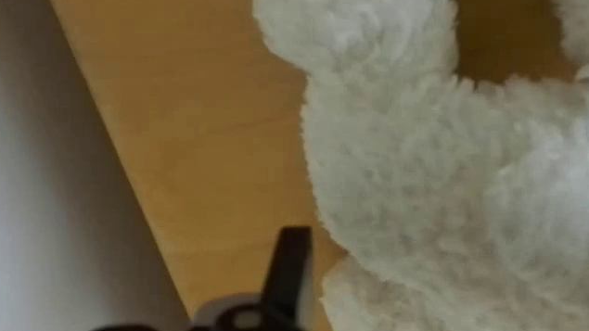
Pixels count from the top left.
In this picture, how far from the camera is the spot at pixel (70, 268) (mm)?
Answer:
295
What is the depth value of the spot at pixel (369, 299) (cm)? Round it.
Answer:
19
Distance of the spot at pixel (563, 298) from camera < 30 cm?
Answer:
yes
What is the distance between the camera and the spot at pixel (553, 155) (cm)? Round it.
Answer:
13
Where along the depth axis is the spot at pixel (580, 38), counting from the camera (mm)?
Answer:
148
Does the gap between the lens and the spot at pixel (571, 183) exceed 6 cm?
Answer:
yes
